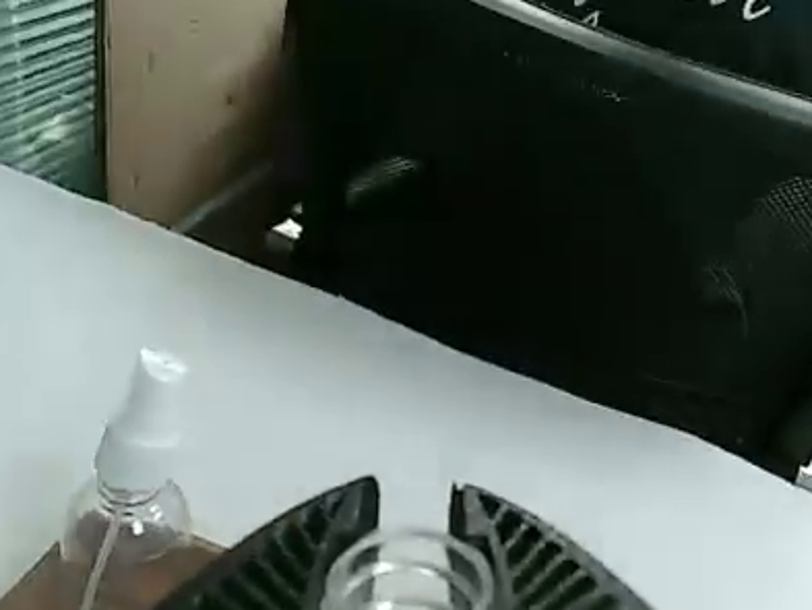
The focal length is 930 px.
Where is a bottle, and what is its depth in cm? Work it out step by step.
Position in the image: (129, 517)
Opposite edges: (77, 495), (186, 545)
Span in the image = sqrt((186 - 77)^2 + (545 - 495)^2) = 120 px
Real span: about 3.9 cm
Depth = focal length * real span / span in the image = 930 * 3.9 / 120 = 30.2 cm
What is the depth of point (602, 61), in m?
0.511
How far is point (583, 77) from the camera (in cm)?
52.3
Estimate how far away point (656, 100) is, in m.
0.519
